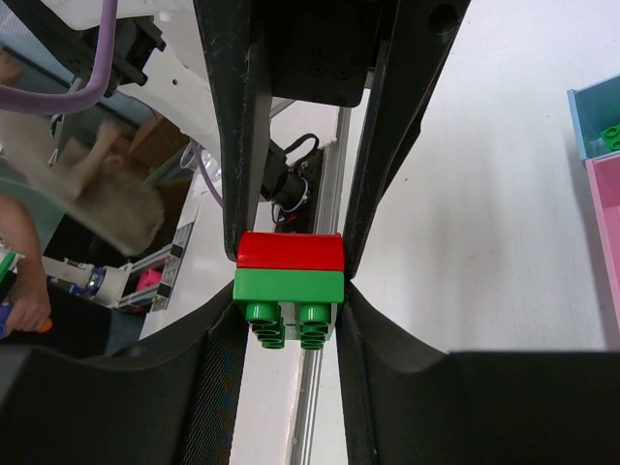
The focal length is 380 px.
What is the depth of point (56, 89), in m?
3.788
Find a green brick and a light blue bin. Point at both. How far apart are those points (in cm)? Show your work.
Green brick: pixel (300, 286), depth ≈ 11.0 cm
Light blue bin: pixel (595, 104), depth ≈ 32.0 cm
Offset across the image ≈ 27.7 cm
Depth offset = 32.0 − 11.0 = 21.0 cm
Distance = √(offset across the image² + depth offset²) = √(27.7² + 21.0²) = 34.8 cm
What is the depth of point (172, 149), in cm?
410.2
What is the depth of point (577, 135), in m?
0.297
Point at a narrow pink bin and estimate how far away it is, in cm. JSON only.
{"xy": [604, 170], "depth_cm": 28.4}
